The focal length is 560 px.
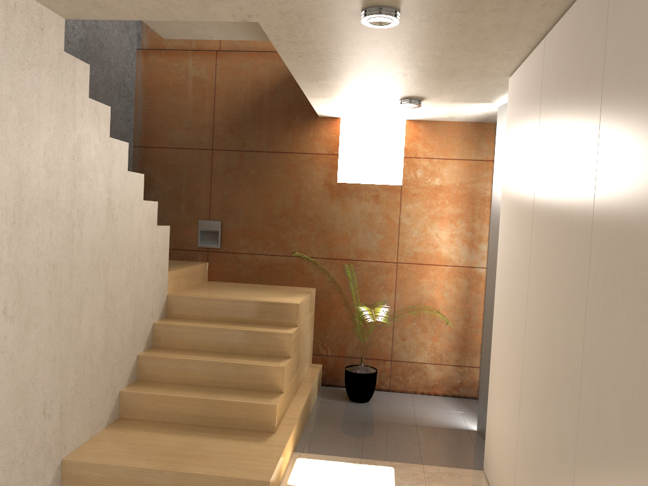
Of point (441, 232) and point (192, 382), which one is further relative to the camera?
point (441, 232)

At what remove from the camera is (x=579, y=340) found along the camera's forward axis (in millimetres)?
1995

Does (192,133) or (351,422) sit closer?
(351,422)

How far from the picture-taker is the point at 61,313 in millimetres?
2966

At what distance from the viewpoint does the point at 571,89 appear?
225 centimetres

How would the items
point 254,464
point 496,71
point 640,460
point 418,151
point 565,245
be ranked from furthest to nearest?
1. point 418,151
2. point 496,71
3. point 254,464
4. point 565,245
5. point 640,460

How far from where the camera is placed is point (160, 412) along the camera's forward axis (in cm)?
366

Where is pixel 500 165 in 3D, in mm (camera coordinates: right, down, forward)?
(1303, -571, 4133)

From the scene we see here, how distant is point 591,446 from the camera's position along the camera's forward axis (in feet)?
6.00

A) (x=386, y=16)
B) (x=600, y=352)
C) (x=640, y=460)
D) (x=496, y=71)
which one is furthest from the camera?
(x=496, y=71)

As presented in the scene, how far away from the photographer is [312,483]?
130 inches

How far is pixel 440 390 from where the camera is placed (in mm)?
5195

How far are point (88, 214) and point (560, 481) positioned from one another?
2683 mm

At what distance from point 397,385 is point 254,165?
2464 millimetres

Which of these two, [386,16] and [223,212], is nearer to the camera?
[386,16]

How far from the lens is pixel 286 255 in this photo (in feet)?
17.4

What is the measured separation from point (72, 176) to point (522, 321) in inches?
96.8

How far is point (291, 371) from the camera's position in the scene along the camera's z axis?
409 centimetres

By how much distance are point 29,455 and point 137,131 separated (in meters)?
3.42

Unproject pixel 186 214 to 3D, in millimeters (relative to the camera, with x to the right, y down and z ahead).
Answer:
(-1323, -271, 5395)

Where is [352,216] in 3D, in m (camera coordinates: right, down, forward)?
(0.26, -0.25, 5.22)

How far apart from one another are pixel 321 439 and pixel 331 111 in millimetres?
2711

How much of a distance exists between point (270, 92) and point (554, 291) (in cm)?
366
